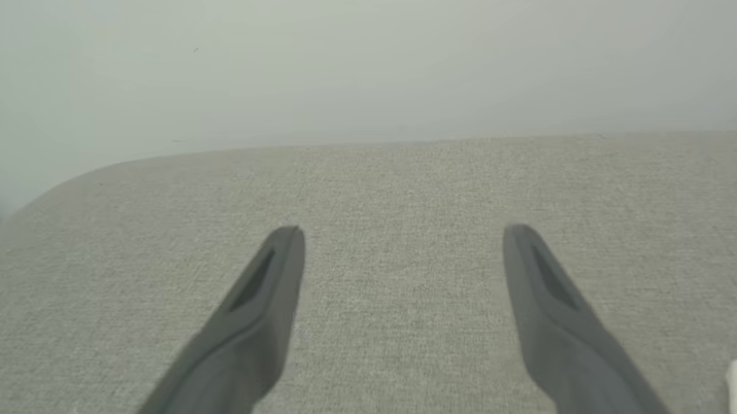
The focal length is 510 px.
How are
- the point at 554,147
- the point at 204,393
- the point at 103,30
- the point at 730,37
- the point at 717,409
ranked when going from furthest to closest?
the point at 103,30 → the point at 730,37 → the point at 554,147 → the point at 717,409 → the point at 204,393

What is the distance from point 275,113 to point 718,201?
0.472 metres

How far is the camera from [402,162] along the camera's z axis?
0.384m

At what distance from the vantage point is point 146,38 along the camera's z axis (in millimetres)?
587

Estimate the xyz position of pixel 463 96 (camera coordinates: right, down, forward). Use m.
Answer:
(0.105, -0.124, 0.553)

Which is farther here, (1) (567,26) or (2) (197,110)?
(2) (197,110)

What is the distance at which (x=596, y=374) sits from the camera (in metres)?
0.067

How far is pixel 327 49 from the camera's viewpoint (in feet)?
1.818

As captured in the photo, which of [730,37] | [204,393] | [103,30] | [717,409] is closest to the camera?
[204,393]

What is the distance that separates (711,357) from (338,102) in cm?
46.9

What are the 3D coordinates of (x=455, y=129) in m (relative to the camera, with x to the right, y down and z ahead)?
(0.099, -0.090, 0.575)

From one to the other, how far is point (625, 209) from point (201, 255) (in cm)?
25.0

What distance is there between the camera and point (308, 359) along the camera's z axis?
226 mm

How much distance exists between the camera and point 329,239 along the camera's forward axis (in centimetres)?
29.9

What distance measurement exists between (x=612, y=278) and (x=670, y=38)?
0.369m

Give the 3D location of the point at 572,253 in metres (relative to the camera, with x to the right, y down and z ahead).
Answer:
(0.106, 0.025, 0.253)

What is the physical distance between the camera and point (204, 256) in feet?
1.006

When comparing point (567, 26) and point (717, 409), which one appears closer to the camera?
point (717, 409)

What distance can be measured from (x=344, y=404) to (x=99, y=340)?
0.449ft

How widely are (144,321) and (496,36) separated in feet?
1.376

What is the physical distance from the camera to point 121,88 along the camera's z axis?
631 mm

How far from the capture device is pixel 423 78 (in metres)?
0.551

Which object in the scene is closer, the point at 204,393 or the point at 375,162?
the point at 204,393
